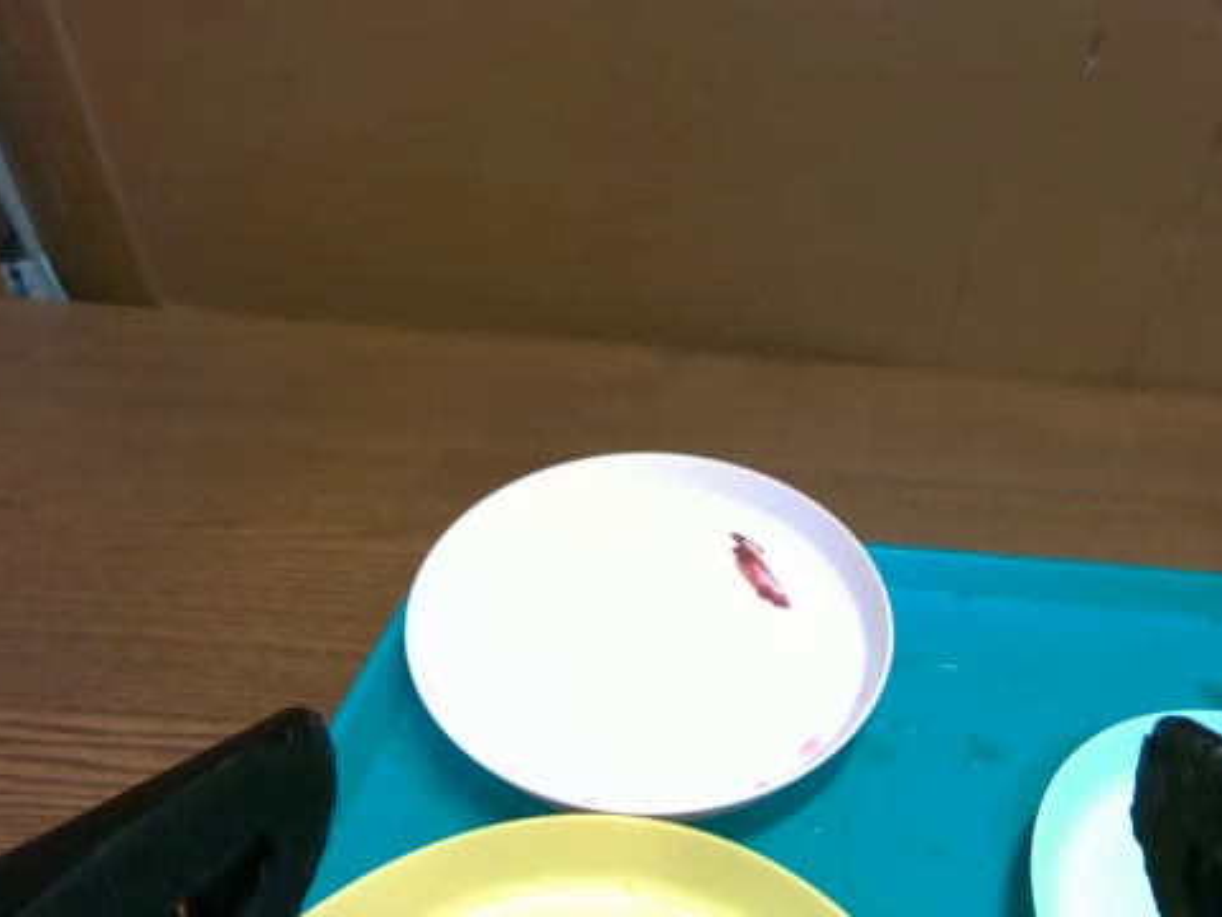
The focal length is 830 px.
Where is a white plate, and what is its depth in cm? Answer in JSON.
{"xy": [650, 632], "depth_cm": 33.9}
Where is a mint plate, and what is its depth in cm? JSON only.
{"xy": [1090, 829], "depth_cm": 27.3}
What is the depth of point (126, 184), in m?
0.592
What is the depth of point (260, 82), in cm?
54.2
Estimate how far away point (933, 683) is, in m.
0.331
